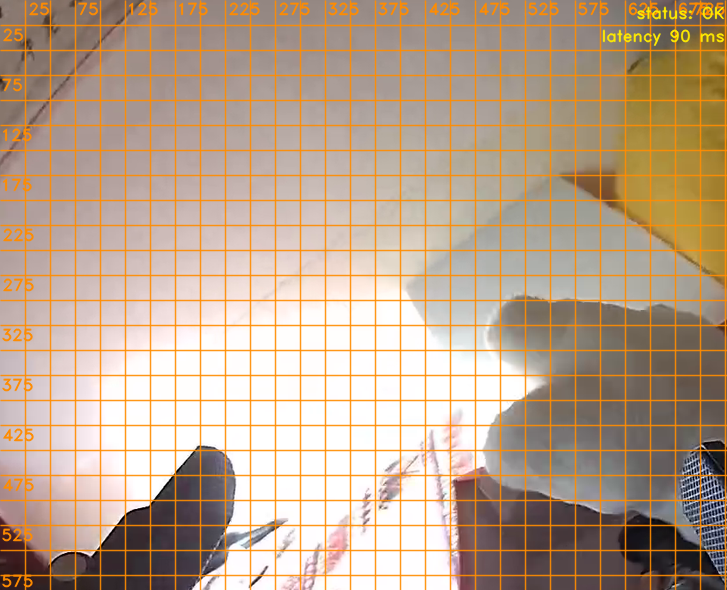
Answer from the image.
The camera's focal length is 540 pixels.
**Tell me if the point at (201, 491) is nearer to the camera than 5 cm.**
No.

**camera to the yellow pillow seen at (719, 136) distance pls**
47.1 cm.

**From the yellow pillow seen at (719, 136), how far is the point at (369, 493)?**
66.9 cm.

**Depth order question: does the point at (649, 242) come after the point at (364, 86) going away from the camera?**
No.

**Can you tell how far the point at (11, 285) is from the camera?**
86.7 cm.

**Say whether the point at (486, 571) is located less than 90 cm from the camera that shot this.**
Yes.

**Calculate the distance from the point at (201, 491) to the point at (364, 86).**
76.0 cm.

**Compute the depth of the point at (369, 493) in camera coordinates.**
77.3 cm.

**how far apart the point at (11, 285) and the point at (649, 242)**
105.2 cm.

